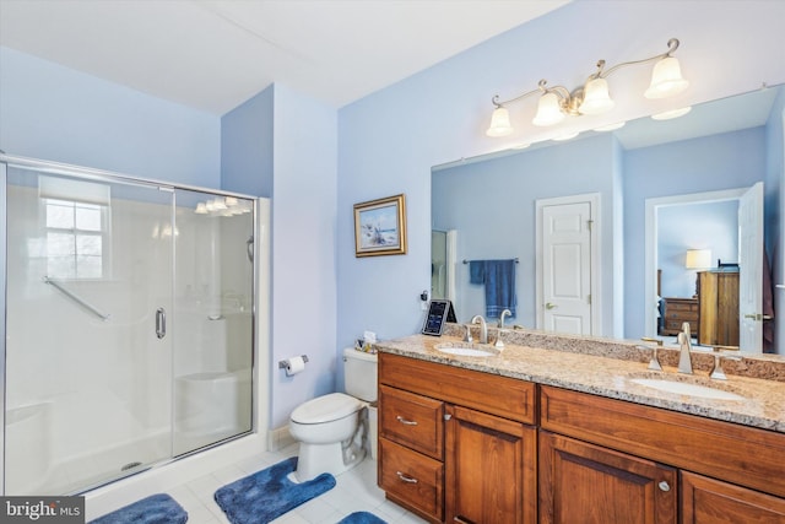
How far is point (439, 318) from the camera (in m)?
2.24
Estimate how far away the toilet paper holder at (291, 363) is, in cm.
255.7
